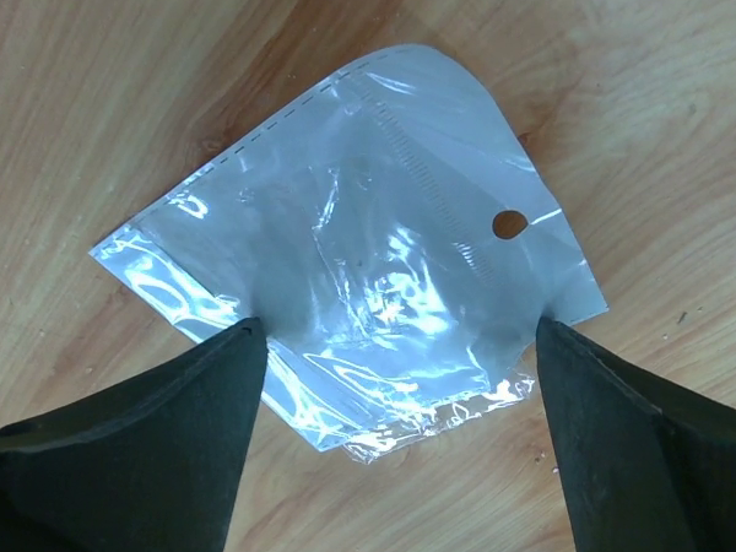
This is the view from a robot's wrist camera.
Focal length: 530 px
Input: how far away is the bag at <353, 298> from the camera in this shot
Tell me briefly.
Output: From where the picture was taken, the bag at <353, 298> is about 0.138 metres away.
Input: Checking: how far is the spot at <377, 207> from my camera right now? Tell me briefly.
Output: The spot at <377, 207> sits 0.124 metres from the camera.
Input: Going by depth from the camera, is the spot at <656, 541> the nearer one relative to the spot at <84, 142>? Answer yes or no.
Output: yes
